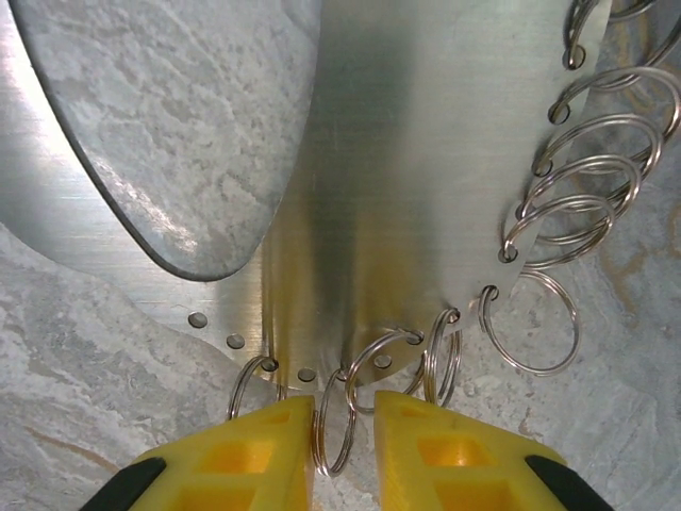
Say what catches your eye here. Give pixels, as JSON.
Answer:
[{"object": "keyring", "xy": [427, 364]}]

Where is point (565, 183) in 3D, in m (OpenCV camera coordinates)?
(0.048, -0.015, 0.088)

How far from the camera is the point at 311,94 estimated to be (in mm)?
77

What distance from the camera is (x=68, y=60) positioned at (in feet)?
0.238

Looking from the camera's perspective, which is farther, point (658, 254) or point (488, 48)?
point (658, 254)

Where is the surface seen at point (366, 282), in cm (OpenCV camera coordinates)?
(0.5, 0.6, 8.8)

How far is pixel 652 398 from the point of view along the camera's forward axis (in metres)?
0.113

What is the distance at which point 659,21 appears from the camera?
77mm

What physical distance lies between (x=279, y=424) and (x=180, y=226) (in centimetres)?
4.4

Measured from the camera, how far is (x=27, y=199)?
0.080m

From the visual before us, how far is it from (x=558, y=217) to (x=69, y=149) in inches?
3.94

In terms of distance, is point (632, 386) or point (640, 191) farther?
point (632, 386)

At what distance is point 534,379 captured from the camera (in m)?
0.107

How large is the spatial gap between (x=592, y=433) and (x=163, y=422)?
0.117 metres

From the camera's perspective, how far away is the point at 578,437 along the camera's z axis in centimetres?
11.6

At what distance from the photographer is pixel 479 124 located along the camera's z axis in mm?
76

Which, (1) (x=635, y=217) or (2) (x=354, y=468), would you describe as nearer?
(1) (x=635, y=217)
